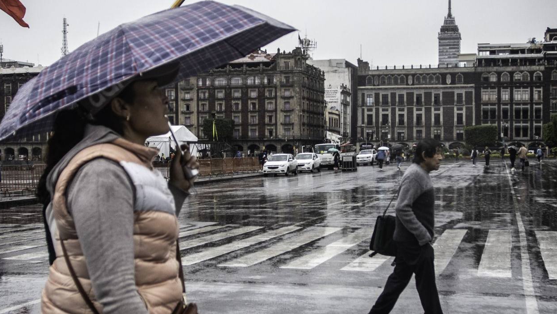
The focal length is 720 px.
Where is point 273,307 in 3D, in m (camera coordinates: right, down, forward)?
(-0.06, 1.51, 7.24)

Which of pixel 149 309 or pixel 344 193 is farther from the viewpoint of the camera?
pixel 344 193

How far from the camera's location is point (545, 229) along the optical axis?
14320 mm

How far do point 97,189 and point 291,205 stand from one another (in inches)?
725

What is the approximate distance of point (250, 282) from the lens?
8547 mm

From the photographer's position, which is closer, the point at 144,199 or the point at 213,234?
the point at 144,199

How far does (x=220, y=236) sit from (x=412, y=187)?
23.3ft

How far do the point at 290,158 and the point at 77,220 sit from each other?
4516 centimetres

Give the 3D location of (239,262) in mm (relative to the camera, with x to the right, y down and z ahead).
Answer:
(-547, 1472, 10088)

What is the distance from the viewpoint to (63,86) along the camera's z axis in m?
2.42

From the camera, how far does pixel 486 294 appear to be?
313 inches

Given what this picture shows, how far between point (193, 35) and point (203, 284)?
20.5 feet

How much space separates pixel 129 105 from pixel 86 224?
52cm

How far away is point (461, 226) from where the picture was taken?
1495 cm

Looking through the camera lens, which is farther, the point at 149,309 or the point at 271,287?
the point at 271,287

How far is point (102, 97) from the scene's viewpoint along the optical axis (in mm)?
2448

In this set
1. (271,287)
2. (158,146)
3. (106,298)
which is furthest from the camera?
(158,146)

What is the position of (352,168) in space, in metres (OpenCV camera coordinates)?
(5.58, 0.84, 54.05)

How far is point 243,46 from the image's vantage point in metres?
3.27

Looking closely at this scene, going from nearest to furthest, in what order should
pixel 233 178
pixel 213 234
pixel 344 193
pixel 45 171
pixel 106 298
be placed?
pixel 106 298 < pixel 45 171 < pixel 213 234 < pixel 344 193 < pixel 233 178

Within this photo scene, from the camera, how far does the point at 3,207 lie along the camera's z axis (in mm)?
22119

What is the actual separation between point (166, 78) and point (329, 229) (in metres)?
11.9

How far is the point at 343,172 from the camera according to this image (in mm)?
49827
